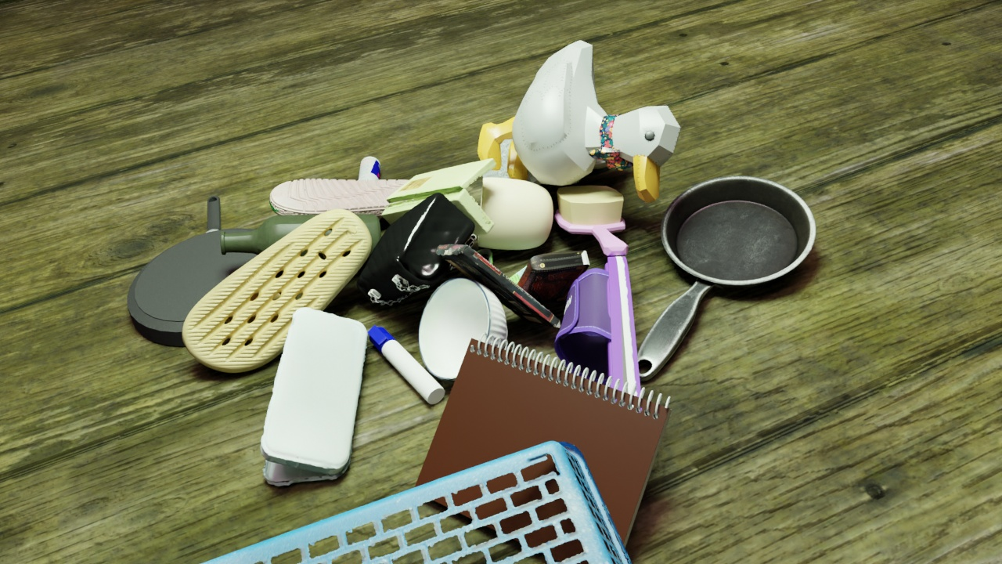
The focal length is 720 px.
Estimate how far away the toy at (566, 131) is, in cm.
96.4
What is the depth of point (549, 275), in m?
0.846
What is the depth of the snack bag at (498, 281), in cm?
83.3
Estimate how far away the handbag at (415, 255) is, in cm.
90.8
